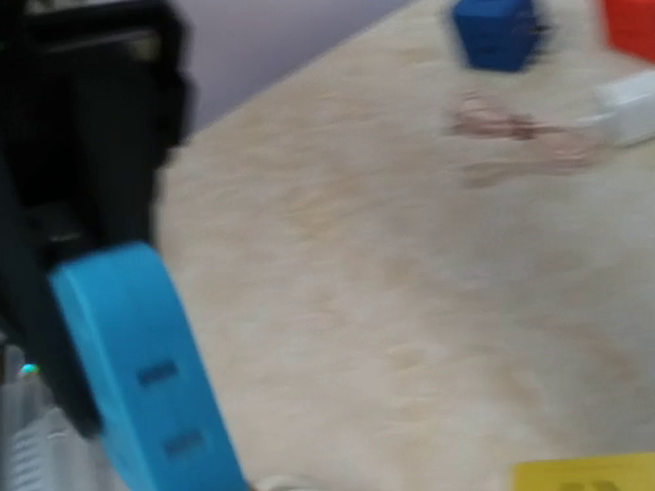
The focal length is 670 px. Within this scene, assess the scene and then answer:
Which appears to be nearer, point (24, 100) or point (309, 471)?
point (24, 100)

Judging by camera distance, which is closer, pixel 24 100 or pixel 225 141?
pixel 24 100

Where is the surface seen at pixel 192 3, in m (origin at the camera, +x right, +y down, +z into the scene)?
(-0.137, -0.246, 0.657)

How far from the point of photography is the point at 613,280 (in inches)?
14.85

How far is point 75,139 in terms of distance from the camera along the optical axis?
0.167 meters

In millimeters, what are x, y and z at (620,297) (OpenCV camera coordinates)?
(168, 29, 368)

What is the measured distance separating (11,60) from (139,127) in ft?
0.119

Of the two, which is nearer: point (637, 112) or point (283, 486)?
point (283, 486)

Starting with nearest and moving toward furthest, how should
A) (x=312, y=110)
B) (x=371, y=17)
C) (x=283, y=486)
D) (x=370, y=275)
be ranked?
(x=283, y=486)
(x=370, y=275)
(x=312, y=110)
(x=371, y=17)

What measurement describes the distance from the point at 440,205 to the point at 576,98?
140 mm

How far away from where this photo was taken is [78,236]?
0.191 metres

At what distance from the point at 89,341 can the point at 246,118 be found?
572 millimetres

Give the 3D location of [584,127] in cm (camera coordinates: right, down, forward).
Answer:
(18.6, -8.6, 46.8)

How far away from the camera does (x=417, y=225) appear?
1.550 ft

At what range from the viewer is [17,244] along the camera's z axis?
13.9 centimetres

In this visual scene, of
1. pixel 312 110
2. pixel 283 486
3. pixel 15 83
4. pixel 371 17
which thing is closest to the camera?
pixel 15 83

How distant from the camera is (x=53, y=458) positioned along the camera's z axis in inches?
18.15

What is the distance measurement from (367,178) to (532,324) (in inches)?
7.74

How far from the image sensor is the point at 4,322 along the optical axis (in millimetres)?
158

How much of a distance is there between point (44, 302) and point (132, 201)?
34 millimetres

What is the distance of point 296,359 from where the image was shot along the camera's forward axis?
43.5 cm

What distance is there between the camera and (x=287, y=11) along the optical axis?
2.293ft

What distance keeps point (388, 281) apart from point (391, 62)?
0.267 m
